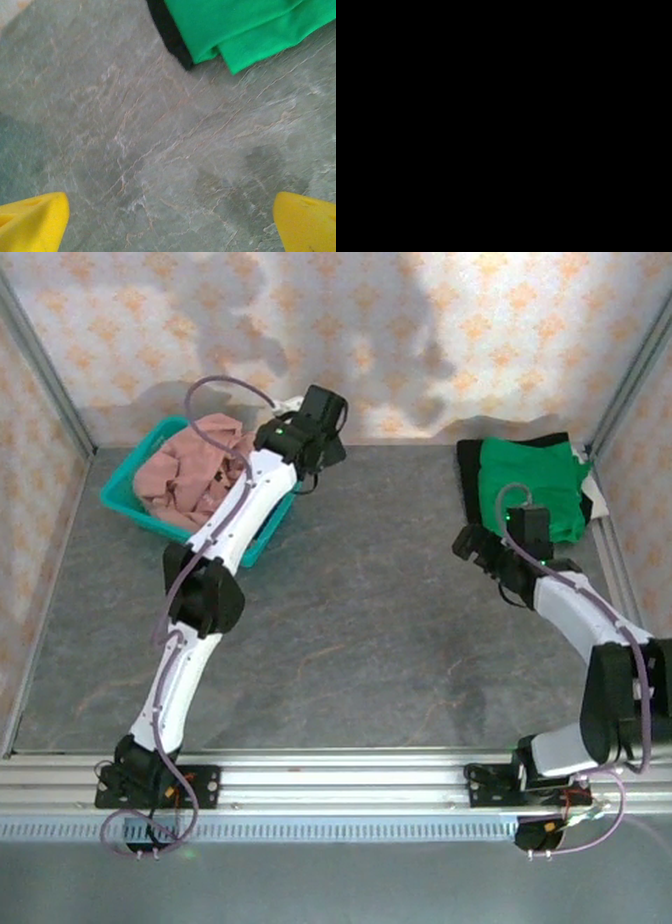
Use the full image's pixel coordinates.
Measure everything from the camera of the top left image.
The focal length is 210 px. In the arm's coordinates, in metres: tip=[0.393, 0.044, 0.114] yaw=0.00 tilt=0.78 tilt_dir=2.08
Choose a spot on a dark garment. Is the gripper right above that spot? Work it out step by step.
Dark garment: pixel (170, 37)
Going straight down, the gripper lands at: (218, 185)
Gap right in the image ~ -0.035 m
Gap up in the image ~ 0.139 m
Image right, in the arm's axes = (cos(yaw), sin(yaw)) = (cos(0.00), sin(0.00)) = (1.000, 0.000)
Image up, in the arm's axes = (-sin(yaw), cos(yaw)) = (0.000, 1.000)
Move = gap right * image right + gap up * image up = -0.035 * (1.000, 0.000) + 0.139 * (0.000, 1.000) = (-0.035, 0.139) m
New position = tip + move = (0.393, 0.044) + (-0.035, 0.139) = (0.358, 0.183) m
Length of the move = sqrt((-0.035)**2 + 0.139**2) = 0.143 m
Lined up (within 0.02 m)? 0.143 >= 0.02, so no
